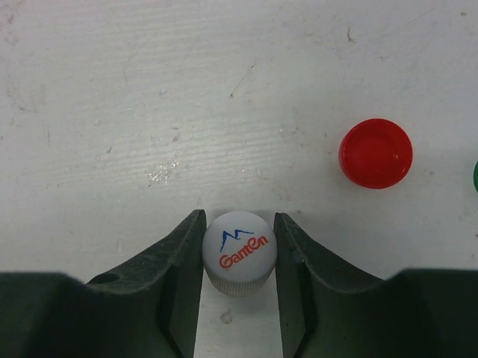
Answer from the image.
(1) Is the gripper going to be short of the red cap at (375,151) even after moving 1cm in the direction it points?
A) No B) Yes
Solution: B
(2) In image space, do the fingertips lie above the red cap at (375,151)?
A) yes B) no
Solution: B
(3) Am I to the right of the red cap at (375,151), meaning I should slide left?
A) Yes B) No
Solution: B
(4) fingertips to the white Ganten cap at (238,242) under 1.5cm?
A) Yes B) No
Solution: B
